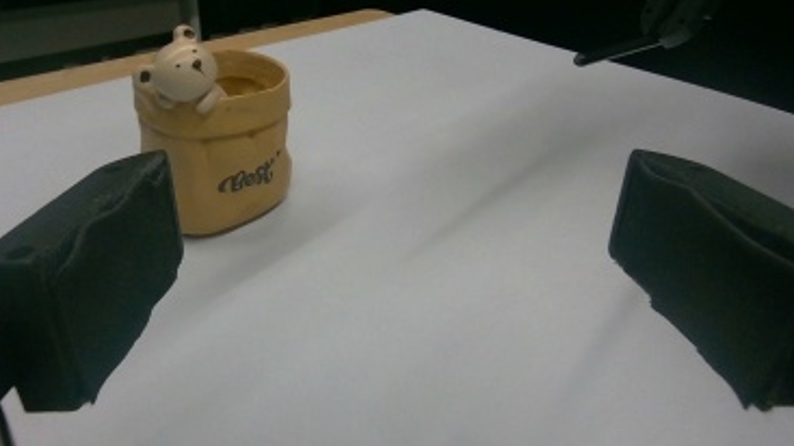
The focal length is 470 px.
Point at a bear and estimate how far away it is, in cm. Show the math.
Position in the image: (176, 81)
Edge pixels: (158, 104), (209, 53)
Apparent span = √((209 − 158)² + (104 − 53)²) = 72 px
Real span ≈ 3.2 cm
Distance from the camera = focal length × real span ÷ apparent span = 470 × 3.2 ÷ 72 = 20.9 cm
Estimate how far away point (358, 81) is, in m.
0.457
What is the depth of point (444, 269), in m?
0.247
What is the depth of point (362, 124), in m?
0.378
